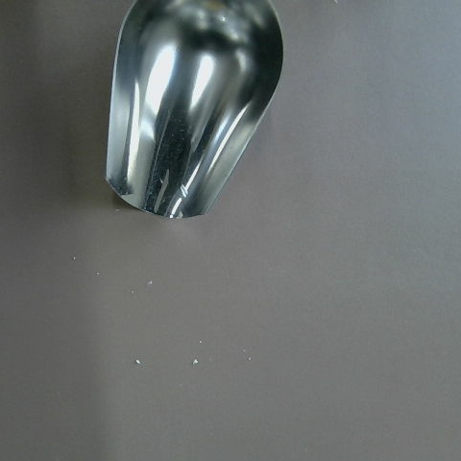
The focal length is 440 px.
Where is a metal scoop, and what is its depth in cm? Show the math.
Pixel: (199, 61)
Edge pixels: (112, 100), (263, 112)
Size in pixels = √((263 − 112)² + (112 − 100)²) = 151 px
Real size ≈ 9.2 cm
Depth = focal length × real size ÷ size in pixels = 440 × 9.2 ÷ 151 = 26.8 cm
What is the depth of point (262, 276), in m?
0.31
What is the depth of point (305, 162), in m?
0.30
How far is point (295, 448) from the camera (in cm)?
31.6
